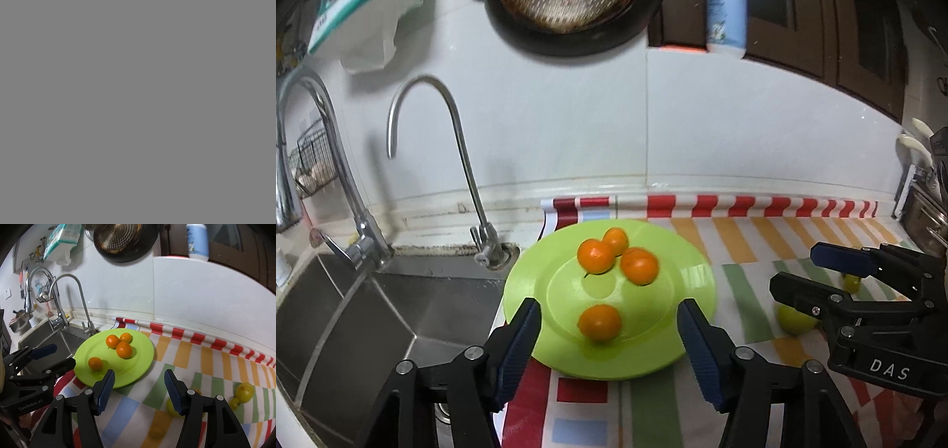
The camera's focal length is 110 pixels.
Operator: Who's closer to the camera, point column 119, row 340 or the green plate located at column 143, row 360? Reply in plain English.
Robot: The green plate located at column 143, row 360, by the look of it.
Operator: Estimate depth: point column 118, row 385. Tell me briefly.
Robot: Depth: 192 millimeters.
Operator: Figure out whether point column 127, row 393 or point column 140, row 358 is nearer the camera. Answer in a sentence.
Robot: Point column 127, row 393 is nearer.
